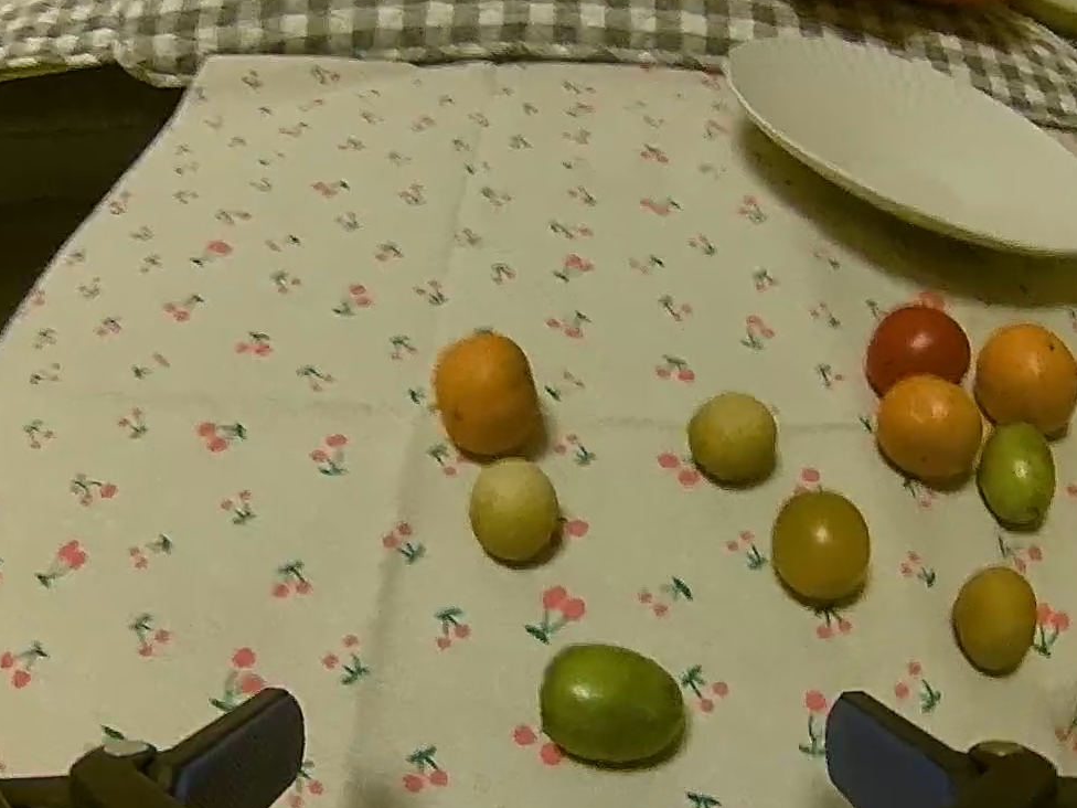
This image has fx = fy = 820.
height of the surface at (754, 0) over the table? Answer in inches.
1.8 inches
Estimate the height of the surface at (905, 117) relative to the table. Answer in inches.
0.7 inches
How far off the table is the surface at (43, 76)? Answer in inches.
0.8 inches
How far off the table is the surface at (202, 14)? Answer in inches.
1.7 inches
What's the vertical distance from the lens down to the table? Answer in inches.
7.4 inches
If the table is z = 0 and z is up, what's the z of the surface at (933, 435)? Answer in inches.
0.8 inches
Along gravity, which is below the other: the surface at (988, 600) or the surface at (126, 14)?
the surface at (988, 600)
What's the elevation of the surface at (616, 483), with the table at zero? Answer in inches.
0.0 inches
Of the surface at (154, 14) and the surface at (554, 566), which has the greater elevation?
the surface at (154, 14)
